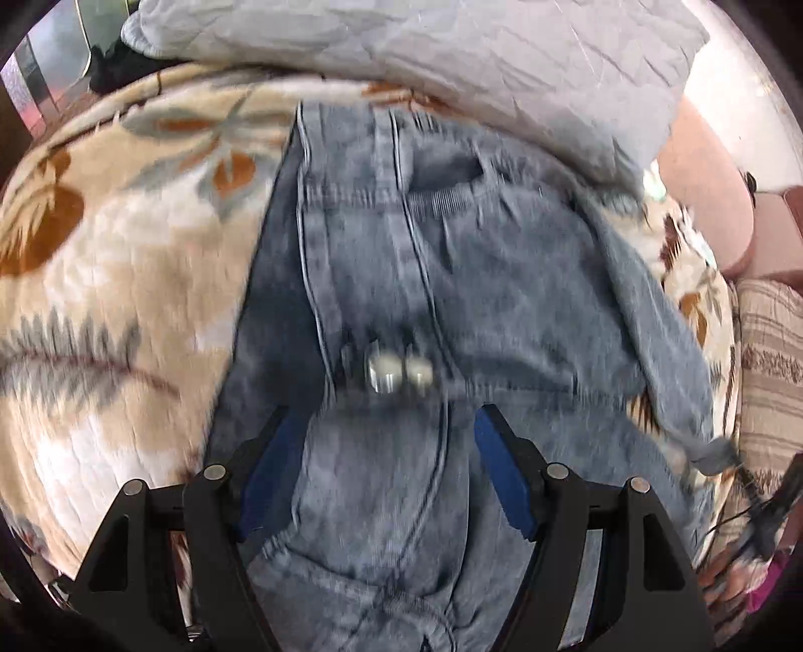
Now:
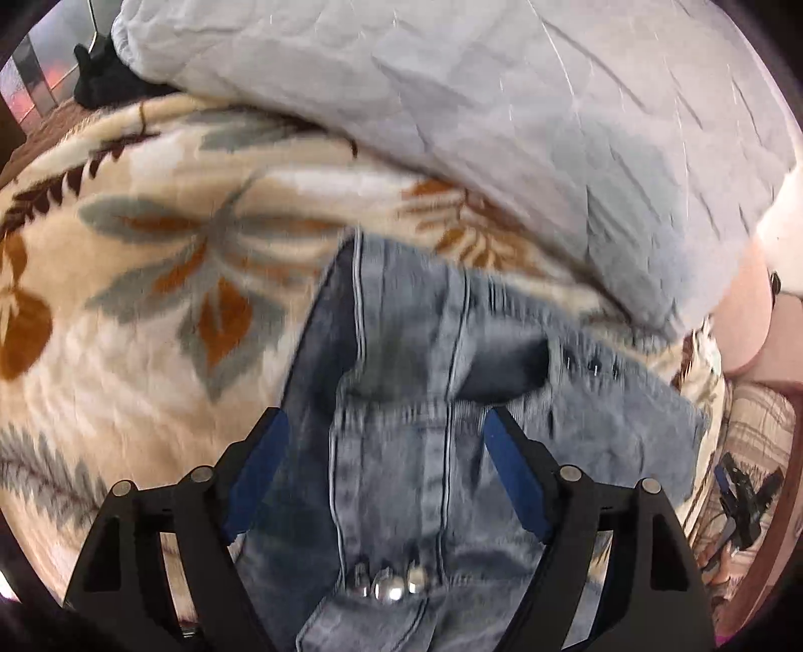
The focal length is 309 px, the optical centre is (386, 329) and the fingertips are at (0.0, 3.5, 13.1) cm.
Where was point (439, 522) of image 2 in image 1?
[424, 294]
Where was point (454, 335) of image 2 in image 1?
[390, 146]
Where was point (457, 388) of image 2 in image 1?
[406, 184]
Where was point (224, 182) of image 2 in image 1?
[233, 94]
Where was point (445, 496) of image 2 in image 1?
[423, 269]
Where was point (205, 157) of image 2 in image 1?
[215, 89]
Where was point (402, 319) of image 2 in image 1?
[344, 142]
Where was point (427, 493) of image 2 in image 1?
[402, 264]
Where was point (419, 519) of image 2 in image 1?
[403, 293]
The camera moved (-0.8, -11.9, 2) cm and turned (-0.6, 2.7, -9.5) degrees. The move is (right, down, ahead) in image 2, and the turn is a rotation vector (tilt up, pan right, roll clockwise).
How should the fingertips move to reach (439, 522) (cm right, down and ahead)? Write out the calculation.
In image 1: (424, 294)
Lens distortion: too large to triangulate
Depth by eye: about 14.1 cm
Right of the camera: about 2.9 cm
Down from the camera: about 10.4 cm
From the fingertips = (right, down, depth) - fingertips = (2.9, 10.4, 14.1) - (0.0, 3.5, 13.1) = (2.9, 6.9, 1.0) cm
Between the fingers? no
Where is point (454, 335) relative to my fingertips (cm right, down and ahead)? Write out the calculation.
In image 1: (390, 146)
Lens distortion: too large to triangulate
Depth by eye: about 15.8 cm
Right of the camera = (x - centre x) * depth / focal length = (454 - 386) * 15.8 / 309 = 3.5 cm
Down from the camera = (y - centre y) * depth / focal length = (335 - 329) * 15.8 / 309 = 0.3 cm
From the fingertips = (right, down, depth) - fingertips = (3.5, 0.3, 15.8) - (0.0, 3.5, 13.1) = (3.5, -3.2, 2.7) cm
Between the fingers? no
